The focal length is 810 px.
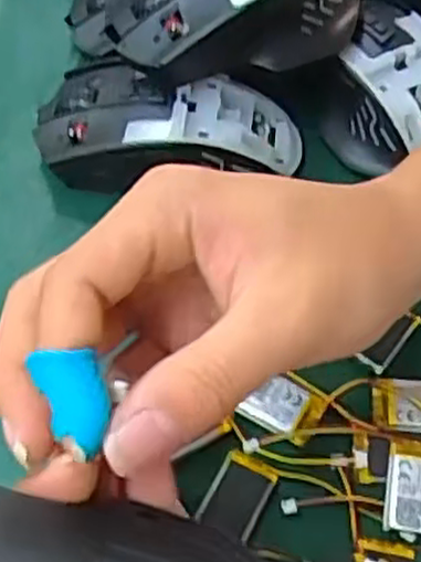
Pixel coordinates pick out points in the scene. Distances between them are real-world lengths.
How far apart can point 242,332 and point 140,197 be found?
0.160ft

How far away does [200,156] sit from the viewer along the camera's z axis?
344mm

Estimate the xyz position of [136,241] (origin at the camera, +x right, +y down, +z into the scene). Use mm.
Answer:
(-20, -11, 219)

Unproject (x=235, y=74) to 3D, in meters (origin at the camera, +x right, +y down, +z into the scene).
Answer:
(0.011, -0.092, 0.359)

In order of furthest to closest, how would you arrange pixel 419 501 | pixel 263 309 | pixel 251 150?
pixel 251 150 > pixel 419 501 > pixel 263 309

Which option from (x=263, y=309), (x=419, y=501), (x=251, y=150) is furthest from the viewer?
(x=251, y=150)

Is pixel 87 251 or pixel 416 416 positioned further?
pixel 416 416

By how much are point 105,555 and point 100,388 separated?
0.130 feet

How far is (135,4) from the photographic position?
34.2 centimetres

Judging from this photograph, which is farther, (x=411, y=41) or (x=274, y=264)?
(x=411, y=41)

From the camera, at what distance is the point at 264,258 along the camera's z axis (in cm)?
21.9

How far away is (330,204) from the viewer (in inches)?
9.37

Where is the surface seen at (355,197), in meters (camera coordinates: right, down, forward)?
(0.044, -0.026, 0.246)

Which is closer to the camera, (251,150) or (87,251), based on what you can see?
(87,251)

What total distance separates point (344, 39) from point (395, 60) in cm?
2.5

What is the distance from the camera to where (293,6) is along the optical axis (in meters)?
0.34

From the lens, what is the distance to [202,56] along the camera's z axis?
0.34 metres

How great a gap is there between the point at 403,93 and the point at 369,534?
0.629 ft

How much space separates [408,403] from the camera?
0.31 m

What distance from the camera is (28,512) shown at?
203 millimetres

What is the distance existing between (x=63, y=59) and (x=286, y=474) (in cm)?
24.7

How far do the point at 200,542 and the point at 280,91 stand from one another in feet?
0.72

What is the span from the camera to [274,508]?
0.958 feet
